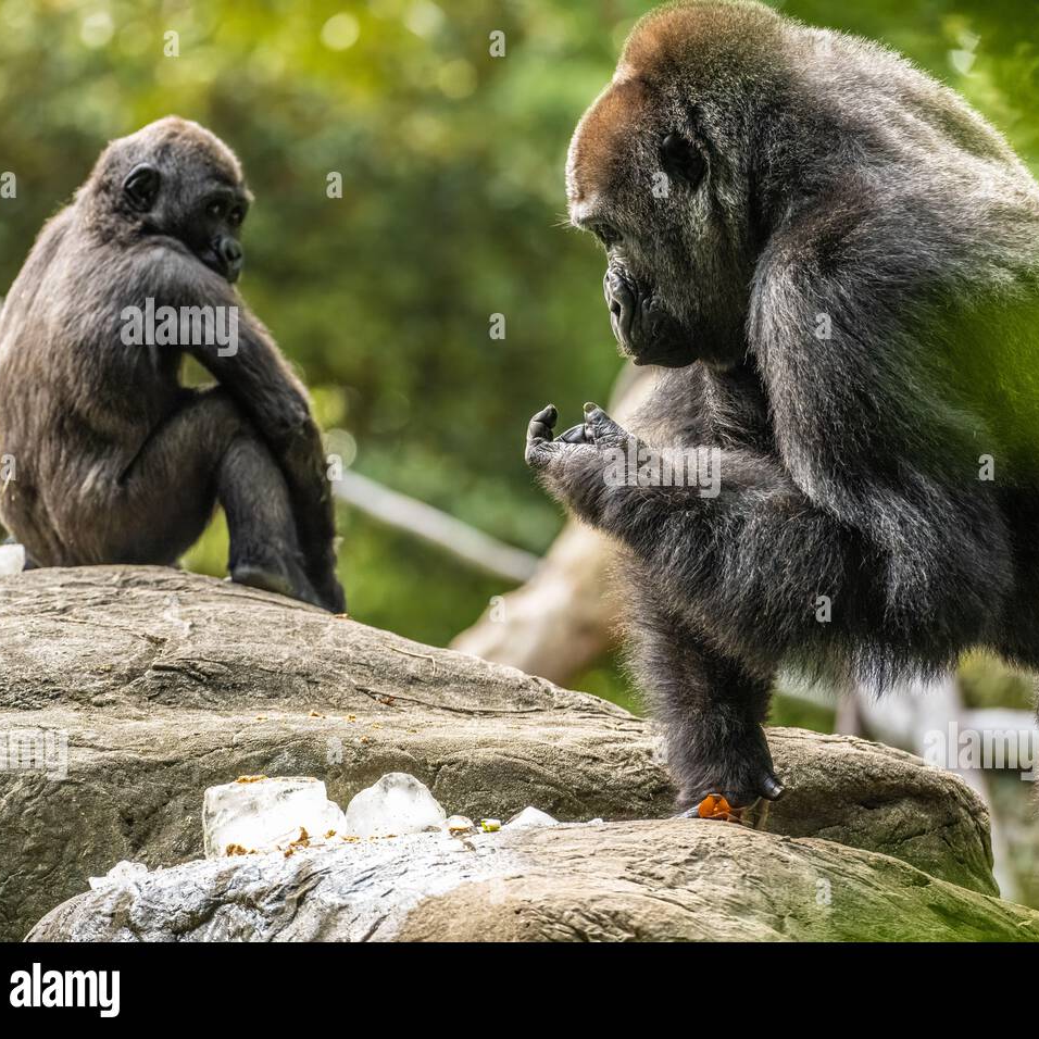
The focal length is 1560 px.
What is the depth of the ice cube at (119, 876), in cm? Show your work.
Opposite edges: (89, 880), (149, 870)
True size: about 15.2 cm
Size in the image = sqrt((149 - 89)^2 + (880 - 870)^2) = 61 px
Distance = focal length * true size / size in the image = 1560 * 15.2 / 61 = 388.7 cm
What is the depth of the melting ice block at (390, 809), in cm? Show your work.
Opposite edges: (345, 822), (444, 809)
True size: about 27.5 cm
Size in the image = sqrt((444 - 345)^2 + (822 - 809)^2) = 100 px
Distance = focal length * true size / size in the image = 1560 * 27.5 / 100 = 429.0 cm
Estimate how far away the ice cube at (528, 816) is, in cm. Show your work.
Opposite edges: (503, 825), (559, 822)
True size: about 15.8 cm
Size in the image = sqrt((559 - 503)^2 + (825 - 822)^2) = 56 px
Distance = focal length * true size / size in the image = 1560 * 15.8 / 56 = 440.1 cm
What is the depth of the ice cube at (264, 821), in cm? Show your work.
Opposite edges: (201, 827), (345, 814)
True size: about 38.6 cm
Size in the image = sqrt((345 - 201)^2 + (827 - 814)^2) = 145 px
Distance = focal length * true size / size in the image = 1560 * 38.6 / 145 = 415.3 cm
